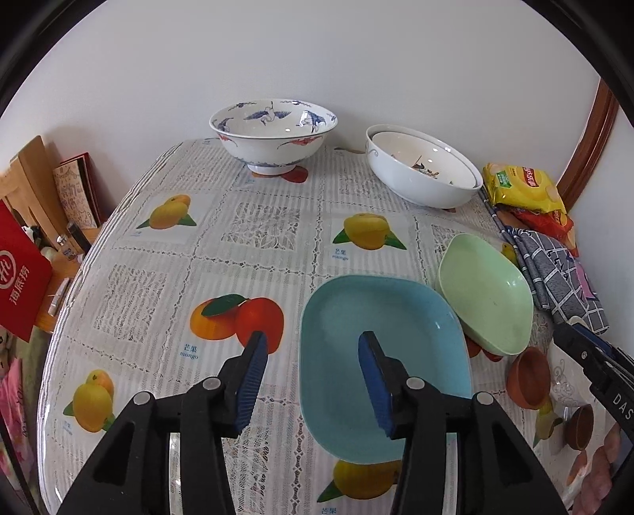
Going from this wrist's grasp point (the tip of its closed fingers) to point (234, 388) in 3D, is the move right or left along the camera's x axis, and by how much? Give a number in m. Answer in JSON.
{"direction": "left", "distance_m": 0.026}

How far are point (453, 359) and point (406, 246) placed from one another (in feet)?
0.47

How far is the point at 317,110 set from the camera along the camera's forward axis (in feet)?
1.06

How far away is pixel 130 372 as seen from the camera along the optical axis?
0.16m

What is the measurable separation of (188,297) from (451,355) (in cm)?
24.2

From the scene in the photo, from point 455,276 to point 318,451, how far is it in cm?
23.6

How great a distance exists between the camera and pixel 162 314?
0.631 feet

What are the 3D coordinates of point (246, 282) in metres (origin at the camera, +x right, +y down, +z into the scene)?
(-0.063, 0.006, 0.223)

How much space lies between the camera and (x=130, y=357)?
16.4 cm

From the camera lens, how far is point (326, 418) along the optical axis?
0.14 meters

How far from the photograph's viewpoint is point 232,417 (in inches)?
2.41

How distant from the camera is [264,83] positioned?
0.32m

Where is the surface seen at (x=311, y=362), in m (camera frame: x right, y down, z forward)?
(-0.001, 0.060, 0.164)

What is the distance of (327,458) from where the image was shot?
143 millimetres

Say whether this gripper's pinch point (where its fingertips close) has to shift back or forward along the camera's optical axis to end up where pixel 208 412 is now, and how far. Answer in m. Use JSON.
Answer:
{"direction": "back", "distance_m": 0.070}

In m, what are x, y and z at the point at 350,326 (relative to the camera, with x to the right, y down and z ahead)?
(0.030, 0.041, 0.193)

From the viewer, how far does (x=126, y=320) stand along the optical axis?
18.2 centimetres

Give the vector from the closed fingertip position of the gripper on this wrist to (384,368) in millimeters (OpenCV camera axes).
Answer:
(27, 0, -47)

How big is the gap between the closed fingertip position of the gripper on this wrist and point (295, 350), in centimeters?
6.9

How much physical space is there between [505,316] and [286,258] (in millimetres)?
274

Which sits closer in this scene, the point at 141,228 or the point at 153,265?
the point at 153,265

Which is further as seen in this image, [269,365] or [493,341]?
[493,341]

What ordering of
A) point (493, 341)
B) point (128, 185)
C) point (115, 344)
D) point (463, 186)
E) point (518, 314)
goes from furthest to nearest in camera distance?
point (128, 185) > point (463, 186) > point (518, 314) > point (493, 341) > point (115, 344)

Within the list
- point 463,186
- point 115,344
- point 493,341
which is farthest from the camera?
point 463,186

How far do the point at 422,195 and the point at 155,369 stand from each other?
0.35 meters

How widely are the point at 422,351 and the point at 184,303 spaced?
0.716ft

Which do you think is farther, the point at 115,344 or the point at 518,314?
the point at 518,314
